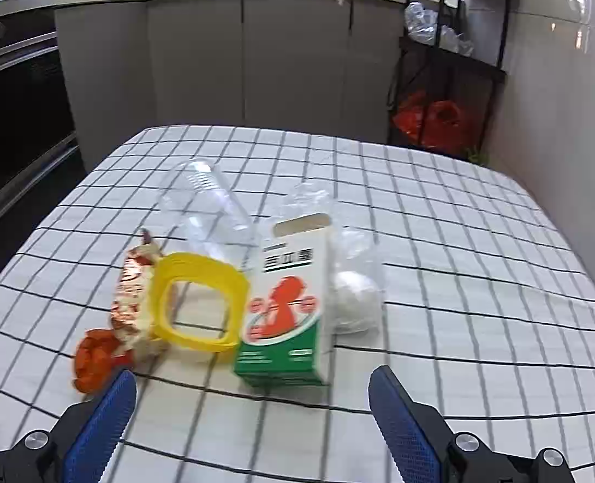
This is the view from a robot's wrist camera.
Query: Which is nearer to us in this shot, the orange scrap at column 95, row 358 or the orange bag at column 431, row 119?
Result: The orange scrap.
Query: Which is nearer to us in this shot, the black shelf rack at column 452, row 61 or the green-and-white carton at column 286, row 317?
Result: The green-and-white carton.
Query: Which is nearer to us in this shot, point column 267, row 144 or the snack wrapper at column 132, row 295?
Result: The snack wrapper at column 132, row 295.
Query: Which is nearer to us in this shot, point column 219, row 78 or point column 141, row 287?
Result: Point column 141, row 287.
Query: Which is nearer to us in this shot, the checked tablecloth at column 441, row 332 or point column 51, row 444?
Result: Point column 51, row 444.
Query: i need the depth for point column 171, row 277
Use cm.
Result: 21.5 cm.
